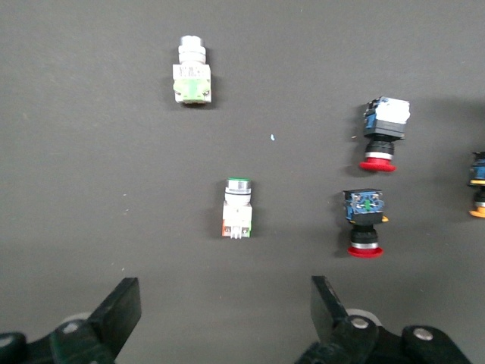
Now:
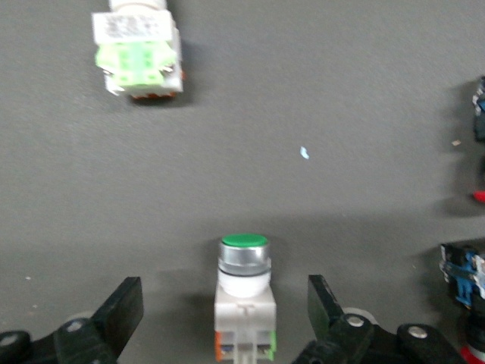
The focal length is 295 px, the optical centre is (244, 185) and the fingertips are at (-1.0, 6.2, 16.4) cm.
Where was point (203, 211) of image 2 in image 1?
[217, 164]
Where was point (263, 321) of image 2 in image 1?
[245, 216]
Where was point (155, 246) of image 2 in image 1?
[192, 181]
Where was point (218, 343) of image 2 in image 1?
[223, 225]
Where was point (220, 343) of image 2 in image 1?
[225, 225]
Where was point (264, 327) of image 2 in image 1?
[246, 219]
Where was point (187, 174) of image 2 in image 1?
[210, 145]
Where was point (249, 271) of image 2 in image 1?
[240, 192]
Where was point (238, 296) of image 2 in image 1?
[234, 204]
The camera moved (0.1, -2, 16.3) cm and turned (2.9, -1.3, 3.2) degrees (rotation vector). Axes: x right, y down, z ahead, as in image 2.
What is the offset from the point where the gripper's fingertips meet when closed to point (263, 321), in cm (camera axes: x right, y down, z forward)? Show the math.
Match in image 1: (245, 216)
Lens distortion: small
With the camera's turn undone = (245, 216) rotated by (-2.9, 1.3, -3.2) degrees = (254, 231)
Shift in y = 231 − 321 = -90 px
Pixels from centre = 231 − 185 = 46 px
Depth = (focal length × move down − pixels from centre × move ahead) / shift = (295 × (-2) − 46 × 16.3) / (-90) = (-590 − 749.8) / (-90) = -1339.8 / (-90) = 14.9 cm
Right of the camera = (x − centre x) × depth / focal length = (263 − 244) × 14.9 / 295 = 1.0 cm
Down from the camera = (y − centre y) × depth / focal length = (321 − 185) × 14.9 / 295 = 6.9 cm
Offset = (right, down, depth) − fingertips = (1.0, 6.9, 14.9) − (-1.0, 6.2, 16.4) = (2.0, 0.7, -1.5) cm
Is that point where the fingertips would close? yes
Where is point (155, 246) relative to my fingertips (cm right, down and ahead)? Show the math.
Match in image 1: (192, 181)
Lens distortion: small
With the camera's turn undone = (192, 181) rotated by (-2.9, 1.3, -3.2) degrees = (199, 199)
Shift in y = 199 − 246 = -47 px
Pixels from centre = 199 − 185 = 14 px
Depth = (focal length × move down − pixels from centre × move ahead) / shift = (295 × (-2) − 14 × 16.3) / (-47) = (-590 − 228.2) / (-47) = -818.2 / (-47) = 17.4 cm
Right of the camera = (x − centre x) × depth / focal length = (155 − 244) × 17.4 / 295 = -5.2 cm
Down from the camera = (y − centre y) × depth / focal length = (246 − 185) × 17.4 / 295 = 3.6 cm
Offset = (right, down, depth) − fingertips = (-5.2, 3.6, 17.4) − (-1.0, 6.2, 16.4) = (-4.2, -2.6, 1.0) cm
Is that point where the fingertips would close? no
